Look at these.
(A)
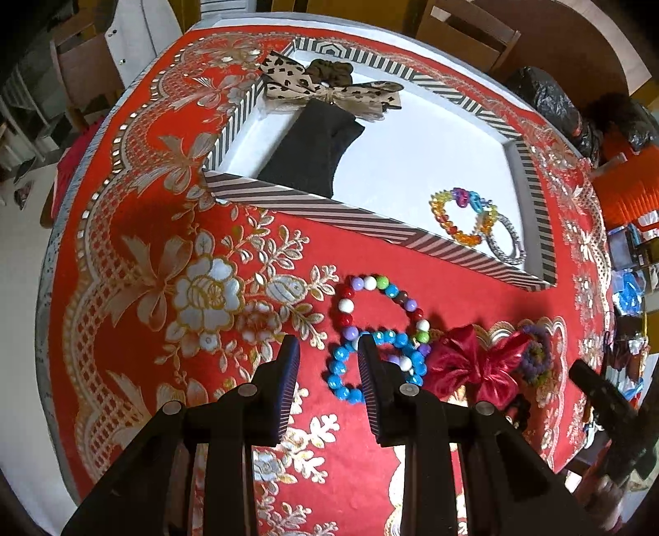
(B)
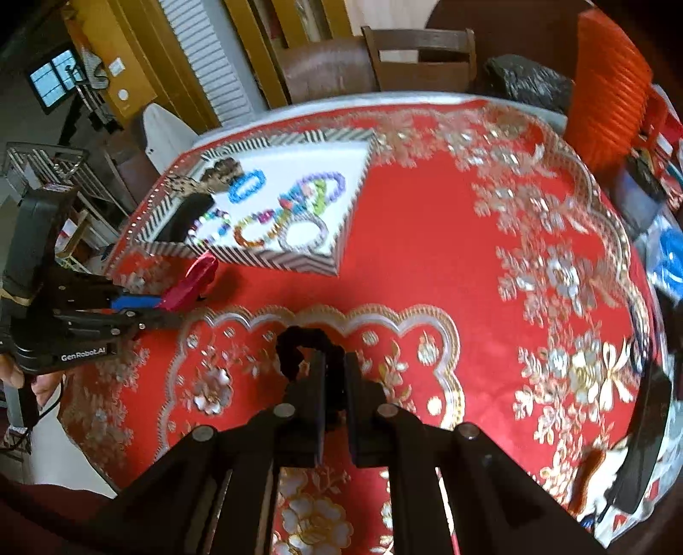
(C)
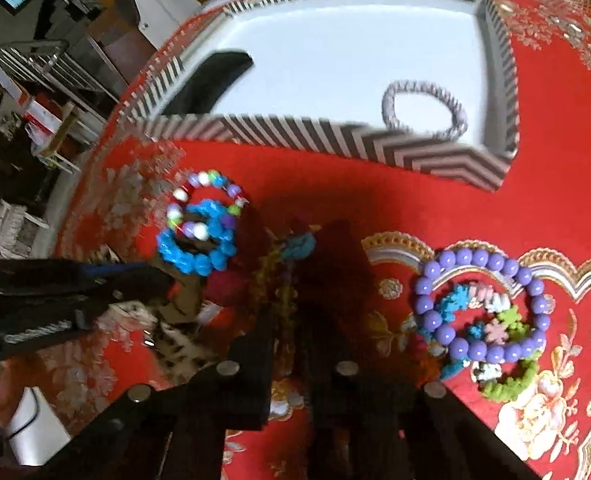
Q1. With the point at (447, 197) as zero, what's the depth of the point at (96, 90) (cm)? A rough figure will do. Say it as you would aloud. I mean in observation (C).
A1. one hundred fifty centimetres

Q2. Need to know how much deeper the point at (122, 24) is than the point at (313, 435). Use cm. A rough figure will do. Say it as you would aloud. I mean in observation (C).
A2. fifty-four centimetres

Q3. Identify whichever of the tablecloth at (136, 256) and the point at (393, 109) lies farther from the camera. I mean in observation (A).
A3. the point at (393, 109)

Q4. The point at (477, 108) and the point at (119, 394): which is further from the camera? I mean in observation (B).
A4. the point at (477, 108)

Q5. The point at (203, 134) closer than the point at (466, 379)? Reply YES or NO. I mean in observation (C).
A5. NO

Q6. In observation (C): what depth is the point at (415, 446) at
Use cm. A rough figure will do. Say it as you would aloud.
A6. six centimetres

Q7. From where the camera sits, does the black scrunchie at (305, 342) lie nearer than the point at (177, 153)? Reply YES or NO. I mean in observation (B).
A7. YES

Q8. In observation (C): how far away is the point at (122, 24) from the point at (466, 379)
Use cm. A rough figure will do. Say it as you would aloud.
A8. one hundred twenty-three centimetres

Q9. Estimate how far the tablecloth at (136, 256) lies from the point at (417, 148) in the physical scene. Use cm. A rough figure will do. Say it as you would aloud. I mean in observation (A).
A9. twenty-seven centimetres

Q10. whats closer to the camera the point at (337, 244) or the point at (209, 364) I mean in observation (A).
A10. the point at (209, 364)

